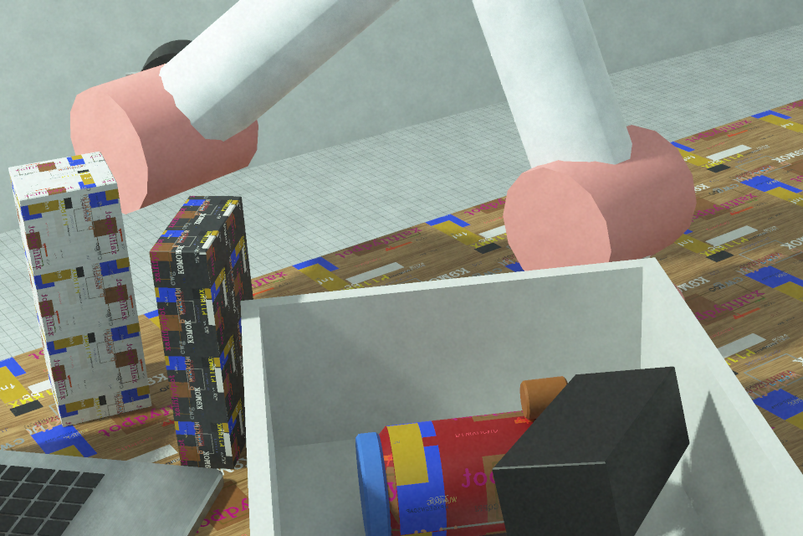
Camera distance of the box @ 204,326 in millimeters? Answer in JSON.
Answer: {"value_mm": 950}
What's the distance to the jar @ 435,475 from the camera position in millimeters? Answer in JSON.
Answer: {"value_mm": 865}
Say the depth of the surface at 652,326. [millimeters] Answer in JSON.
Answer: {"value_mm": 980}
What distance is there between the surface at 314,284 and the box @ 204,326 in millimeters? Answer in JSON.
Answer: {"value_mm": 320}
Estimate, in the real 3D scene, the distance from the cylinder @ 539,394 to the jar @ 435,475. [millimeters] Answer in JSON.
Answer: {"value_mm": 84}
